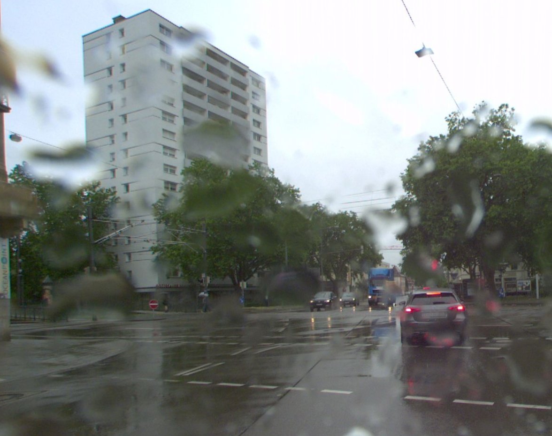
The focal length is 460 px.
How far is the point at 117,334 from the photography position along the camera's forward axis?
32.4 metres

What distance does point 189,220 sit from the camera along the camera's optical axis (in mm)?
69041

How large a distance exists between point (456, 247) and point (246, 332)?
35602 mm

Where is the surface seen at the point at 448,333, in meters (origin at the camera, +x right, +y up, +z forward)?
(4.06, -2.65, 10.05)

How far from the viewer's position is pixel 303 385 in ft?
23.1

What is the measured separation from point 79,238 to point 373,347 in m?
73.9

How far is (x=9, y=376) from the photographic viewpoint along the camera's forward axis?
1145 centimetres

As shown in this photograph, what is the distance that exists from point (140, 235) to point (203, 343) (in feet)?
136

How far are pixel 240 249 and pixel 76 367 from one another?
5934 centimetres

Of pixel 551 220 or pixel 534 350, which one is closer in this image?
pixel 534 350

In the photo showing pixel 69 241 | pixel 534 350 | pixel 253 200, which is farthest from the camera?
pixel 69 241

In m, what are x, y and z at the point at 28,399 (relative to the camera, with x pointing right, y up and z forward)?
(-3.68, -2.85, 8.18)

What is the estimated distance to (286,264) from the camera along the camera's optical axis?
64843mm

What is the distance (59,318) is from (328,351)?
3137 cm

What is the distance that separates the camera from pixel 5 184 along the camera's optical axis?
19.5m

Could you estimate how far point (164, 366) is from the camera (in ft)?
107

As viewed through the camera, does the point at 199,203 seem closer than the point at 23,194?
No

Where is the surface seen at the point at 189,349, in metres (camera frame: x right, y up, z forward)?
(-5.53, -8.85, 33.03)

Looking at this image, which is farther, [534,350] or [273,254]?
[273,254]

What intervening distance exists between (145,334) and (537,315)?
25.1 metres

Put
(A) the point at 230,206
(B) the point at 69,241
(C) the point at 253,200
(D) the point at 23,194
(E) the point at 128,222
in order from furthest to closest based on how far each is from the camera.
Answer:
(E) the point at 128,222 → (B) the point at 69,241 → (C) the point at 253,200 → (A) the point at 230,206 → (D) the point at 23,194

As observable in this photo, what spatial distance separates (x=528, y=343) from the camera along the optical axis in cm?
948

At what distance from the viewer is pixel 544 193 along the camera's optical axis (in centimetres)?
3570
